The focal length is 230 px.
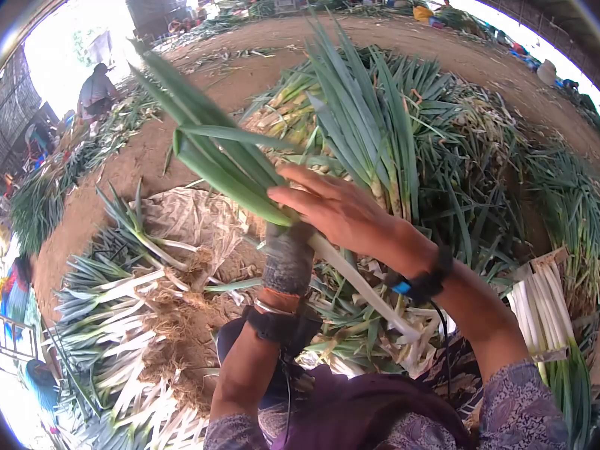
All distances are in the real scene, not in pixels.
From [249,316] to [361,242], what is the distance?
6.63 inches

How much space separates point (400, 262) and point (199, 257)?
2.684 ft

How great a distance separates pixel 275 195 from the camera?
0.842 feet

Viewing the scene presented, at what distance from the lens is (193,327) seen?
758mm

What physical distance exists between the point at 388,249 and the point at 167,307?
0.853 m

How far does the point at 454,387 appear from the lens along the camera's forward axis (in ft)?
0.878

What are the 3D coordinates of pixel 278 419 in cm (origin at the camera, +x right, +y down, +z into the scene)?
(-4.0, 33.2, 29.0)

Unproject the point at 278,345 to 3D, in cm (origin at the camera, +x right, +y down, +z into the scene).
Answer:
(-3.0, 16.2, 28.1)

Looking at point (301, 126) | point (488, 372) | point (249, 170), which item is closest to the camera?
point (488, 372)

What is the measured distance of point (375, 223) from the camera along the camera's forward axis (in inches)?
9.55

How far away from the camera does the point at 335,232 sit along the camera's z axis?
252mm

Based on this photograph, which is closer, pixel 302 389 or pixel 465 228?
pixel 302 389

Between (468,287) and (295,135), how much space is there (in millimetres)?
745

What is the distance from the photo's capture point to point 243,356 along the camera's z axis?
10.00 inches

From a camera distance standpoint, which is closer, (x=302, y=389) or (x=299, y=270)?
(x=299, y=270)

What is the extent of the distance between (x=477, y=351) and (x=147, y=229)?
132.1cm

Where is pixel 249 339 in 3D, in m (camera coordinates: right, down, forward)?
(-0.065, 0.145, 0.263)

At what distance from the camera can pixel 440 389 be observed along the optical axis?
29.2 centimetres

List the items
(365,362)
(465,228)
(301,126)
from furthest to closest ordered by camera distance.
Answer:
(301,126) > (465,228) > (365,362)

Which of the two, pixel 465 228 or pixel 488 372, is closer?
pixel 488 372

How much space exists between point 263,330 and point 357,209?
18.5 cm

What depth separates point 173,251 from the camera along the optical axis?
2.982 ft

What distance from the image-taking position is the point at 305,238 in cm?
29.7
